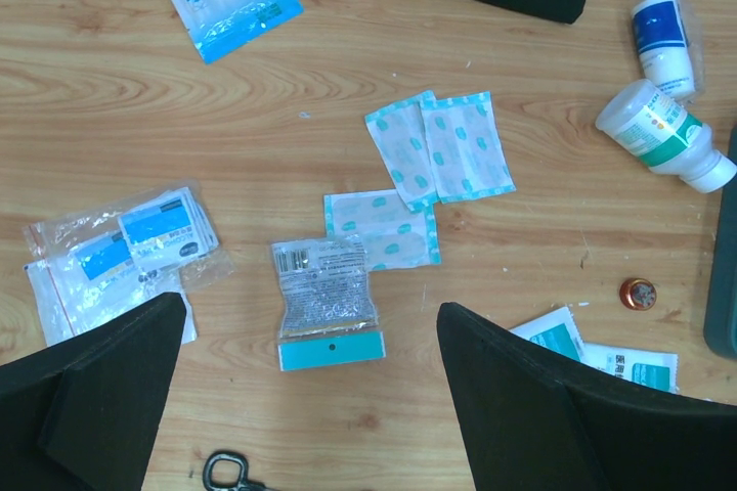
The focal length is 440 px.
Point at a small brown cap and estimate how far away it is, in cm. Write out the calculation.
Location: (636, 291)
Opposite edges: (619, 294), (656, 294)
Size in pixels = 656 − 619 = 37 px
Real size ≈ 2.9 cm
Depth = focal length × real size / size in pixels = 440 × 2.9 / 37 = 34.5 cm
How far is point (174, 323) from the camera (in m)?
0.139
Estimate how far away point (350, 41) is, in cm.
36.6
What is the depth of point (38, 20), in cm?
35.4
